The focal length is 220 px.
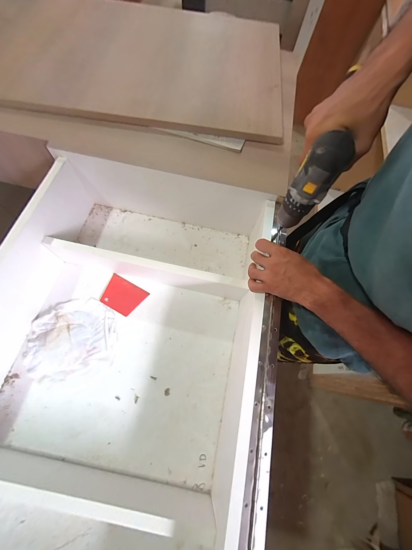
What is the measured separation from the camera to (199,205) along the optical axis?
577 mm

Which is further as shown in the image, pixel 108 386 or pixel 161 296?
pixel 161 296

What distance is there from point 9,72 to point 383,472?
186.4 cm

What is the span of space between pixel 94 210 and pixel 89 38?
0.470m

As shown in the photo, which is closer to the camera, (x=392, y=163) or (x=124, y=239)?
(x=392, y=163)

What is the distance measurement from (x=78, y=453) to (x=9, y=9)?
47.98 inches

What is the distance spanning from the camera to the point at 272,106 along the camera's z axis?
571 millimetres

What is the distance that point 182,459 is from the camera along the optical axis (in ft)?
1.462

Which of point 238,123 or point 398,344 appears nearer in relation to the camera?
point 398,344

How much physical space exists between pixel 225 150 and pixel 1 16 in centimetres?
79.9

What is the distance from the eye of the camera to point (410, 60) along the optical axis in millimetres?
237

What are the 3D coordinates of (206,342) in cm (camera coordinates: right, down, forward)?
(0.0, 16.8, 54.0)

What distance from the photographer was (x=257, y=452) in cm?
33.1

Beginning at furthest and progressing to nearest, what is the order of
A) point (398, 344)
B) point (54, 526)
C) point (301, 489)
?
point (301, 489) > point (54, 526) > point (398, 344)

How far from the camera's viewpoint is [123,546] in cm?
39.1

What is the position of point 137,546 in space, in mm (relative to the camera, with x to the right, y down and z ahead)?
(-123, 488, 393)

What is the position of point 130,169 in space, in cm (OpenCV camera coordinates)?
(-18.0, -25.0, 51.7)

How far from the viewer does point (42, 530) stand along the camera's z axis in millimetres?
389

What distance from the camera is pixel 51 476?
0.407 meters

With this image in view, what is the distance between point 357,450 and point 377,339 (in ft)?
3.583

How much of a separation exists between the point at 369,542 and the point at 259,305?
1.122 m

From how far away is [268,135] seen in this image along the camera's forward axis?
0.538m

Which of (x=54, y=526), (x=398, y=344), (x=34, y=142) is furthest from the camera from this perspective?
(x=34, y=142)
